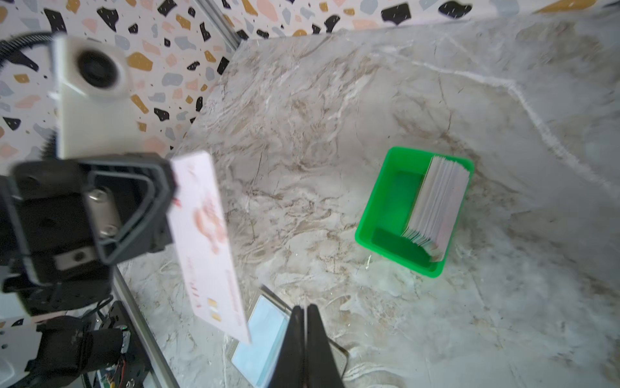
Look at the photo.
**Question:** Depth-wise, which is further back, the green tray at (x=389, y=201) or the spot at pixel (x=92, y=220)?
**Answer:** The green tray at (x=389, y=201), by depth.

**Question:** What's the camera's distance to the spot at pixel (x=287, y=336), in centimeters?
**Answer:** Looks like 7.4cm.

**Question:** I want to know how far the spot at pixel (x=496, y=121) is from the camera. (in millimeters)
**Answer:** Around 280mm.

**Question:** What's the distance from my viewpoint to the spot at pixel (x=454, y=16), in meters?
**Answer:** The spot at pixel (x=454, y=16) sits about 0.382m away.

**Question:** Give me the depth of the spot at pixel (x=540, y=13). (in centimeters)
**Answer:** Roughly 31.1cm from the viewpoint.

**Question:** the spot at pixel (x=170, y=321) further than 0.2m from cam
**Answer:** Yes.

